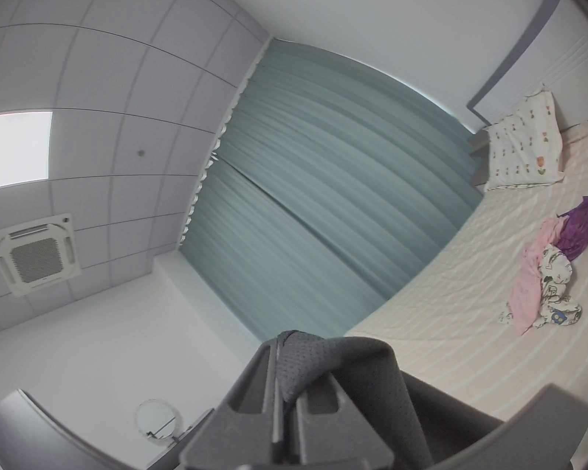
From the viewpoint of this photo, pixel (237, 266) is 2.41 meters away.
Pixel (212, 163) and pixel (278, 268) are 1.60 meters apart.
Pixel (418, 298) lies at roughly 1.02 meters from the camera.
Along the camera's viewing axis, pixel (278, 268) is 2.15 meters out.
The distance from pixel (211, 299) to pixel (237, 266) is 0.75 meters.
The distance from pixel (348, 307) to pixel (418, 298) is 0.96 meters.
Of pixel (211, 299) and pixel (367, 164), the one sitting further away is pixel (211, 299).
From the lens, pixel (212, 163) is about 2.29 meters away.
